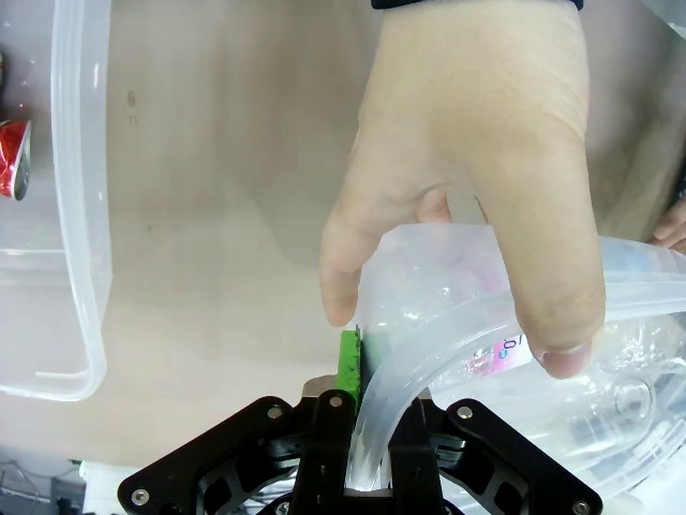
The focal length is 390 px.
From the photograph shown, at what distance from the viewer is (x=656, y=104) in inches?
10.65

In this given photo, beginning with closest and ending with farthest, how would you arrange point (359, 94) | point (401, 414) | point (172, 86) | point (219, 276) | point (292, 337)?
1. point (401, 414)
2. point (172, 86)
3. point (359, 94)
4. point (219, 276)
5. point (292, 337)

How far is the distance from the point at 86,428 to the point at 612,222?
0.617m

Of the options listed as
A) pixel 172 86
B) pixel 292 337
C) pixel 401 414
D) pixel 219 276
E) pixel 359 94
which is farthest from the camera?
pixel 292 337

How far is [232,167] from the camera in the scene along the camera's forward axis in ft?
0.794

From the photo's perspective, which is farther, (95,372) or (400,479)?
(95,372)

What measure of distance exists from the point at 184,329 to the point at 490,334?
261 millimetres

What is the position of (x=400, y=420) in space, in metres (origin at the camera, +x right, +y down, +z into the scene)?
(0.016, 0.043, 0.101)

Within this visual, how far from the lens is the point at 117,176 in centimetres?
22.7

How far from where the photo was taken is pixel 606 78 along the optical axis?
251 millimetres

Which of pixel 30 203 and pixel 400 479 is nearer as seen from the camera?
pixel 400 479

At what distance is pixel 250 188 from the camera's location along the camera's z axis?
0.827ft

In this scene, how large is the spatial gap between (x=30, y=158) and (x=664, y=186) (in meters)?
0.596

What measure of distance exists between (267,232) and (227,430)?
19.1 centimetres

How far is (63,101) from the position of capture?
0.123 m

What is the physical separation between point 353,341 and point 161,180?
17.7 cm

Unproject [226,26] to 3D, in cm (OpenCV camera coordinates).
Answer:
(-6.9, -14.1, 19.4)

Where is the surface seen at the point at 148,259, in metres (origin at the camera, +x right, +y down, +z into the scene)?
(-0.143, -0.003, 0.263)

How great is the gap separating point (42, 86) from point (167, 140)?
0.337ft

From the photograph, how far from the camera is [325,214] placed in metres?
0.273

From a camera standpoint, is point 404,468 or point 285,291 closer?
point 404,468

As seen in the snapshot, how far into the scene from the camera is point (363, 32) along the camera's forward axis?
21.2cm

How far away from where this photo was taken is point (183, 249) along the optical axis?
265mm
